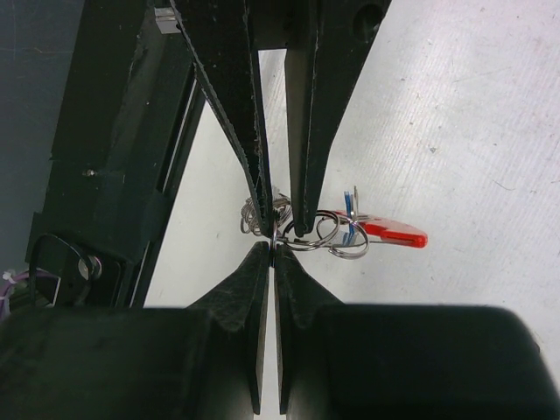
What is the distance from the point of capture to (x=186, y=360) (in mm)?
34

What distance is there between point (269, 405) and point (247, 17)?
15.43 inches

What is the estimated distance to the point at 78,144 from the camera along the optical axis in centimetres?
37.7

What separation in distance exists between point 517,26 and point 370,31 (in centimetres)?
28.6

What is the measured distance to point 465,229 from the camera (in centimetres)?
31.6

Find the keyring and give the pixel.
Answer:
(337, 239)

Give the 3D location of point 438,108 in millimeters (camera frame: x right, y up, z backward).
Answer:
(144, 90, -307)

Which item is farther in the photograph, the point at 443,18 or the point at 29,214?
the point at 29,214

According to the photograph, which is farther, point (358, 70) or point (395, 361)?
point (358, 70)

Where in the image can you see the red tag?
[394,233]

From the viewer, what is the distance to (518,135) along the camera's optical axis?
0.30 metres

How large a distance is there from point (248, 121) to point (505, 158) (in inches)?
11.41

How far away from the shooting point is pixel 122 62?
35.6 centimetres

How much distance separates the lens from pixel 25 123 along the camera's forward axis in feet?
1.27

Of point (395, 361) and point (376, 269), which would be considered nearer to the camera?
point (395, 361)

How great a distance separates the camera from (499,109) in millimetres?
298

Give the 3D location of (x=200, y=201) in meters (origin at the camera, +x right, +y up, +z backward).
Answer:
(-0.081, 0.007, -0.361)

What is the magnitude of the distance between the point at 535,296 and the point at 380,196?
6.58 inches

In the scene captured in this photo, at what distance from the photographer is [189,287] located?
1.235 feet
